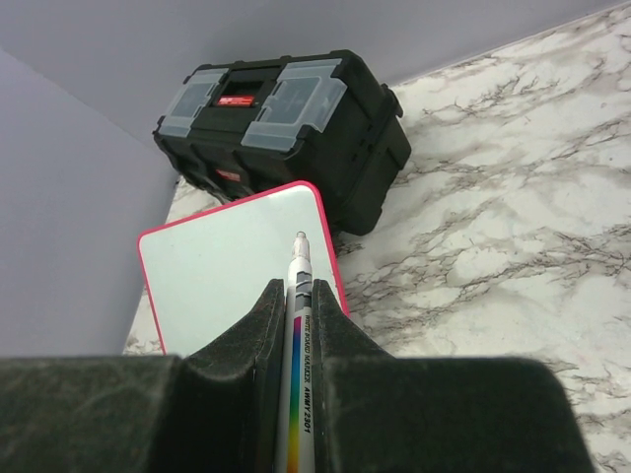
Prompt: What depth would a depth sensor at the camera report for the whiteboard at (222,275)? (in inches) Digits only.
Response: 18.0

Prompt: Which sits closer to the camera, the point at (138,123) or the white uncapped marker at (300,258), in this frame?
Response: white uncapped marker at (300,258)

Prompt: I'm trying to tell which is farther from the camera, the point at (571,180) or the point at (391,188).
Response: point at (391,188)

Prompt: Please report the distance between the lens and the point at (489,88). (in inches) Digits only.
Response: 23.8

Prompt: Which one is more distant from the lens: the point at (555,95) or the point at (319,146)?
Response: point at (555,95)

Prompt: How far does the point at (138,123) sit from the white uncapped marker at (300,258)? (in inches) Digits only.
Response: 36.3

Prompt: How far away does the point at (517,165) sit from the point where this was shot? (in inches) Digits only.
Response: 20.6

